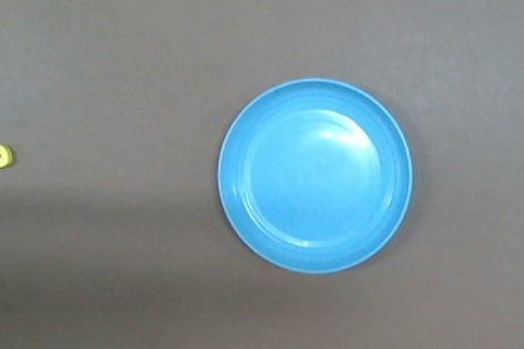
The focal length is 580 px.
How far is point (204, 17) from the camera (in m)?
0.586
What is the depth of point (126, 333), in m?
0.638
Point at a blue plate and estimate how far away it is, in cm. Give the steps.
Position in the image: (315, 167)
Edge pixels: (218, 175), (411, 175)
Span in the image = 411 − 218 = 193 px
Physical span ≈ 19.6 cm
Depth = focal length × physical span / span in the image = 580 × 19.6 / 193 = 58.9 cm
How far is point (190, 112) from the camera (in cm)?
60.0
